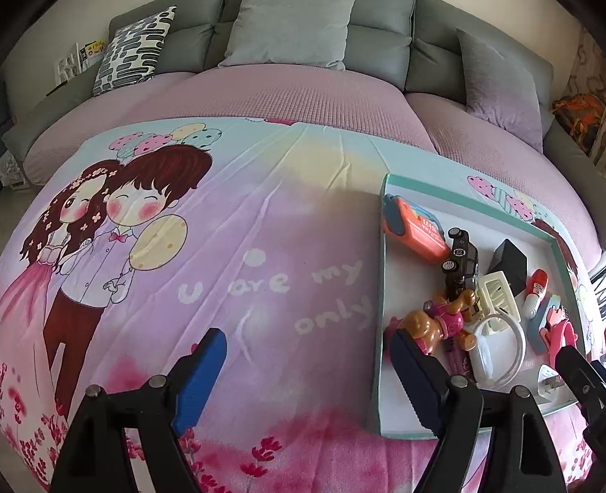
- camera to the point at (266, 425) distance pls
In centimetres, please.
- 12.5 cm.
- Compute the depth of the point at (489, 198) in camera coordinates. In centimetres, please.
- 27.8 cm.
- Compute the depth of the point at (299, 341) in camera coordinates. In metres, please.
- 0.162 m.
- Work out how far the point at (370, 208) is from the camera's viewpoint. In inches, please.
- 9.5 in.
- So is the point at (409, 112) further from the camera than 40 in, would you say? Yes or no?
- No.
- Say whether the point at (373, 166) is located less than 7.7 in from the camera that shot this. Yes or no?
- No.
